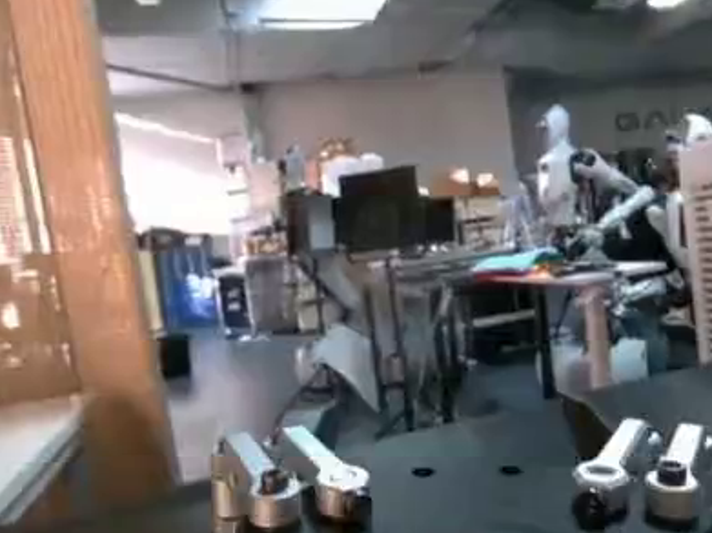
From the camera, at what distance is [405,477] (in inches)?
22.00

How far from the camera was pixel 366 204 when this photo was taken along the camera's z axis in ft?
7.966

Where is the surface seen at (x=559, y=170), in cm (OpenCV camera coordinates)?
(107.0, -50.5, 304.5)

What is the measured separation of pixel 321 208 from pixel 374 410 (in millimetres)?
1147

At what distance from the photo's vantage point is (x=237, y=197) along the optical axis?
720.7 cm

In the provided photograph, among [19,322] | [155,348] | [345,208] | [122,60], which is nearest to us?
[155,348]

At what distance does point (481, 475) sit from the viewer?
1.733ft

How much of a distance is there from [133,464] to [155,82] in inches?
265.42

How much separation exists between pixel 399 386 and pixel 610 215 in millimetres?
1573

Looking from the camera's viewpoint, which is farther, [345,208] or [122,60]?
[122,60]

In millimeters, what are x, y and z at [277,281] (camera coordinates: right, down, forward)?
(-820, 157, 6626)

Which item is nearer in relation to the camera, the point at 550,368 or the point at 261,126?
the point at 550,368

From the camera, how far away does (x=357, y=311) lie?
4.182 meters

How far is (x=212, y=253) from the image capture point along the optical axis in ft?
23.691

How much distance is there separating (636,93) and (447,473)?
7474 millimetres

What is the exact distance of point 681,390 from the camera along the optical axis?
649 millimetres

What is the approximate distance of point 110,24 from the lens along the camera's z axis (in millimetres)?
5891

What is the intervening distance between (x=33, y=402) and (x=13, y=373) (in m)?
0.085

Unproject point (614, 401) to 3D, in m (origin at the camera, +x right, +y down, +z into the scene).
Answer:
(0.295, 0.154, 0.654)

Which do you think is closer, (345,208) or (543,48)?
(345,208)

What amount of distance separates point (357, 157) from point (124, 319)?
21.427ft

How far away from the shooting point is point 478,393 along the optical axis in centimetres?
344.1

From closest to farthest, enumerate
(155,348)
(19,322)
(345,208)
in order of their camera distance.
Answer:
(155,348) → (19,322) → (345,208)
